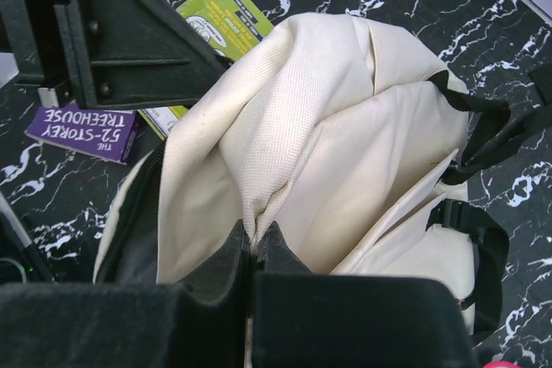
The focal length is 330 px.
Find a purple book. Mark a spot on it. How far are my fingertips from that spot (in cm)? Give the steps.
Where the fingertips would meet: pixel (257, 226), depth: about 14.9 cm
Purple book: pixel (94, 132), depth: about 43.2 cm
Ahead = object depth - fingertip depth = 43.2 - 14.9 = 28.3 cm
Right of the fingertips: about -22.8 cm
Down from the fingertips: about -9.0 cm
Straight-line distance = sqrt(ahead^2 + right^2 + down^2) = sqrt(28.3^2 + (-22.8)^2 + (-9.0)^2) = 37.4 cm
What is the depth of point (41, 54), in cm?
14.4
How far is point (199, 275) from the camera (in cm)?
8.2
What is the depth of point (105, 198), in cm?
44.1
